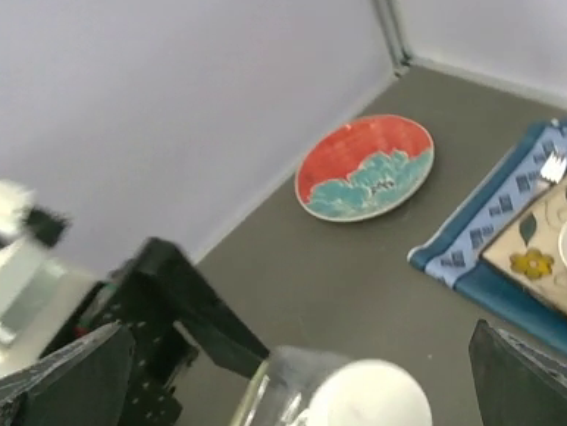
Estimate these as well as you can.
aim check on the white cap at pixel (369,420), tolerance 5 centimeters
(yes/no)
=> No.
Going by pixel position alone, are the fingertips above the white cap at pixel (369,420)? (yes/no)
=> Yes.
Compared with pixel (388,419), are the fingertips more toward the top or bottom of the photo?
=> Top.
